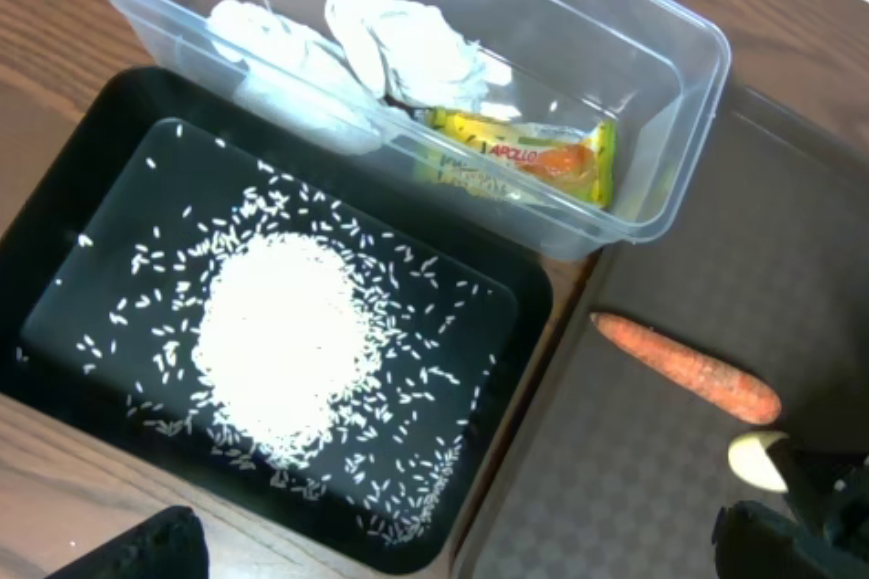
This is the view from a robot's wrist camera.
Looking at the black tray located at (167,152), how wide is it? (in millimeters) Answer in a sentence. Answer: The estimated width of the black tray located at (167,152) is 278 mm.
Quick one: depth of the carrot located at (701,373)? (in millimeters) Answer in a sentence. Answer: The carrot located at (701,373) lies at roughly 377 mm from the camera.
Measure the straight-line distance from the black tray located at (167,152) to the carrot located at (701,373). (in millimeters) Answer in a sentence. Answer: distance from the black tray located at (167,152) to the carrot located at (701,373) is roughly 356 mm
